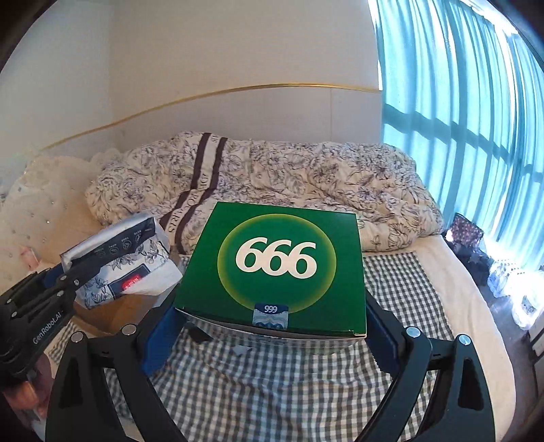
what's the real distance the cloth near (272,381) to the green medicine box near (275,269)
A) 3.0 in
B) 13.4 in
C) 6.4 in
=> B
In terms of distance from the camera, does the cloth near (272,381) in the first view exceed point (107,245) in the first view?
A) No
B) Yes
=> B
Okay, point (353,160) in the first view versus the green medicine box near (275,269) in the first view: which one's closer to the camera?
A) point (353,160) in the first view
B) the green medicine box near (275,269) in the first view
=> B
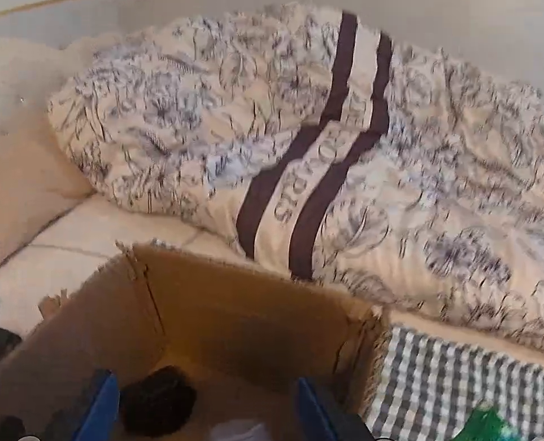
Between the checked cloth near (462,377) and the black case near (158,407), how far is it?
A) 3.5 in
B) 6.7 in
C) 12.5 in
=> C
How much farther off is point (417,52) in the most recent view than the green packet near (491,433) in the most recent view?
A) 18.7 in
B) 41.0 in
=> A
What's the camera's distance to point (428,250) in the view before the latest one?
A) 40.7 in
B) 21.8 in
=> B
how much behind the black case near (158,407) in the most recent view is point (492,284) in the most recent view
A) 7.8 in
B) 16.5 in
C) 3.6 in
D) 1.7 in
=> C
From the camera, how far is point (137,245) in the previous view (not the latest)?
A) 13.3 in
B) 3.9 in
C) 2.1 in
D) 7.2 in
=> D
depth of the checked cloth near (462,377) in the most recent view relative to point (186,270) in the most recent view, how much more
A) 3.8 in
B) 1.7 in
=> B
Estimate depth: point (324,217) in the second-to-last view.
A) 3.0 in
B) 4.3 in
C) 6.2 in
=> B
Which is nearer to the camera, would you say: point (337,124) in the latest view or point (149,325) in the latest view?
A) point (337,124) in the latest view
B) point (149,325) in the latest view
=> B
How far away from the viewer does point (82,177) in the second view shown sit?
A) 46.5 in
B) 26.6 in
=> B
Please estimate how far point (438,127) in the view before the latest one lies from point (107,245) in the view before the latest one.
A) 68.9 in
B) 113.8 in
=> A
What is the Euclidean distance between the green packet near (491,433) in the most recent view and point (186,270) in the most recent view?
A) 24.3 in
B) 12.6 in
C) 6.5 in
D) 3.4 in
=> B
